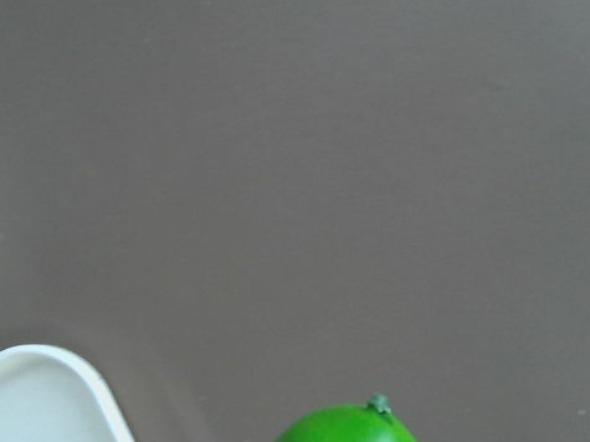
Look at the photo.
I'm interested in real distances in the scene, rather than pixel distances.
Input: Let me check the distance from the point at (451,85) to the point at (55,279).
Output: Close to 17.4 cm.
Input: At what distance from the camera does the point at (272,200) appear?
Output: Around 21.9 cm.
Input: What's the distance to the point at (55,279) from the camera position?
Output: 23.5 cm, roughly.
Input: Does the point at (451,85) lie beyond 30 cm of the camera? Answer yes or no.
Output: No
Input: In three-dimensional space, how far apart are the point at (272,200) and the point at (282,376)?
Output: It comes to 6.8 cm.
